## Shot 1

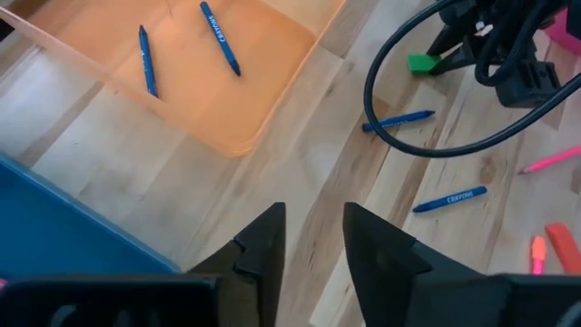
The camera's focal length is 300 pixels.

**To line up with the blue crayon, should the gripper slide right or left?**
right

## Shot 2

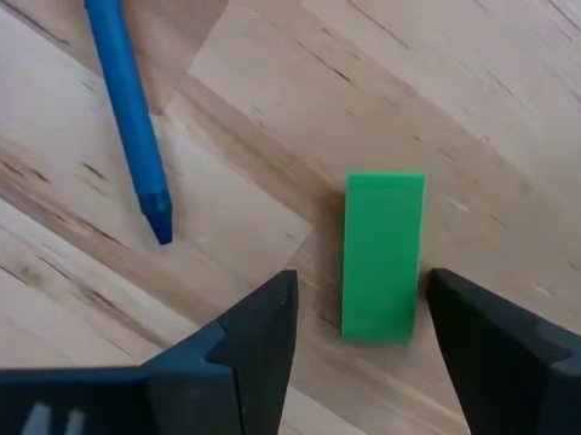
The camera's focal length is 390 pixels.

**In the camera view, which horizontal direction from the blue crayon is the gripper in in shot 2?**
right

